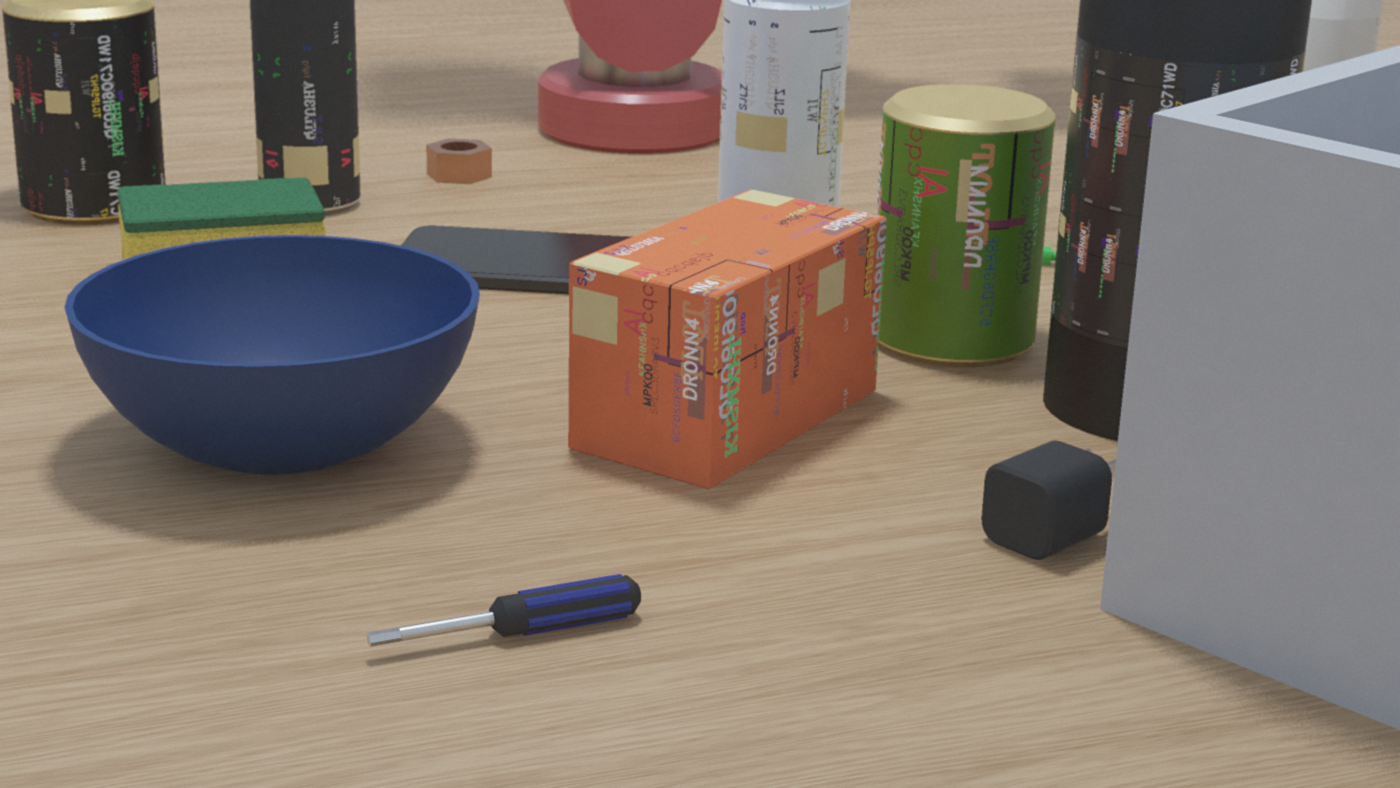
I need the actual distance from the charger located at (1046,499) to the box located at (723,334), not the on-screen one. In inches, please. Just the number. 5.2
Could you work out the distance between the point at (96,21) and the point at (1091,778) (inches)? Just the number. 26.2
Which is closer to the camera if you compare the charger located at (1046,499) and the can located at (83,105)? charger
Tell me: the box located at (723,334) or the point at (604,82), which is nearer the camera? box located at (723,334)
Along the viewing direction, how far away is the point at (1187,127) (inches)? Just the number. 25.6
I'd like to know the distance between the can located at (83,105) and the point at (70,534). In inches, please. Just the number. 14.9
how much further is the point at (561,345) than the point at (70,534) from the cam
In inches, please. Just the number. 7.6
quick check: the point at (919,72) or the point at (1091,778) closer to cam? point at (1091,778)
